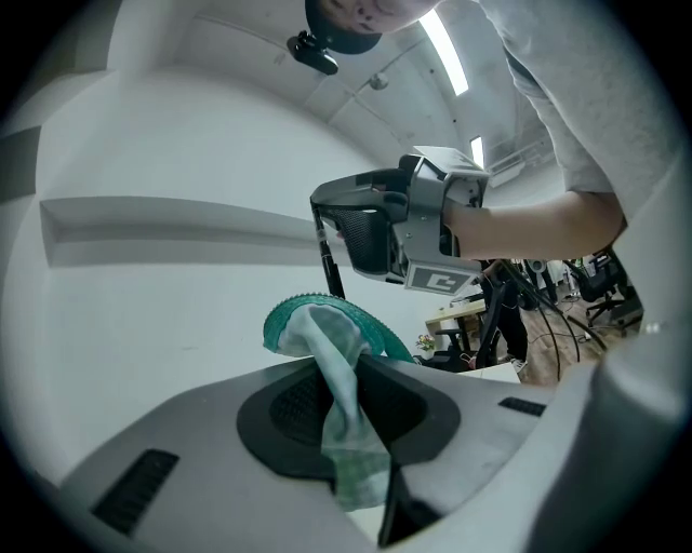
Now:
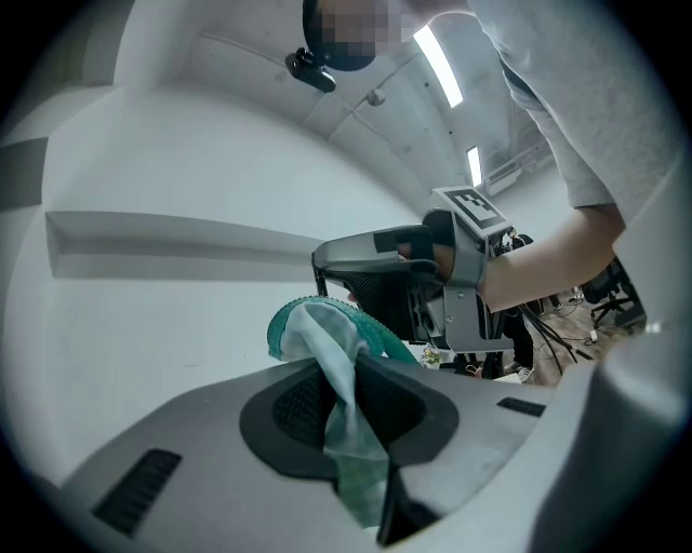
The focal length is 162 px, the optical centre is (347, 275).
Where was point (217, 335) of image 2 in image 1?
[217, 318]
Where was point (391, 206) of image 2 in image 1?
hidden
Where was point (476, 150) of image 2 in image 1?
[480, 140]
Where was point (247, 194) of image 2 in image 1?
[245, 177]
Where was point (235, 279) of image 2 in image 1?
[233, 262]
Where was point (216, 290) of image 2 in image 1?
[215, 273]
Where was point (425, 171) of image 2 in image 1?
hidden
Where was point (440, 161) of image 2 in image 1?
hidden
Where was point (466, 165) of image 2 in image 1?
[470, 154]
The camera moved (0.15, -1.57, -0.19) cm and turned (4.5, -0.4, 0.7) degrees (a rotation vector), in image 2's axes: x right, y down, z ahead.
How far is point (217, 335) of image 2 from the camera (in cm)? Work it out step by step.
In image 1: (217, 318)
Lens distortion: too large to triangulate
Depth ≈ 46.6 cm
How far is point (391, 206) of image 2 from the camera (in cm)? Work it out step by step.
In image 1: hidden, so can't triangulate
Depth ≈ 215.1 cm
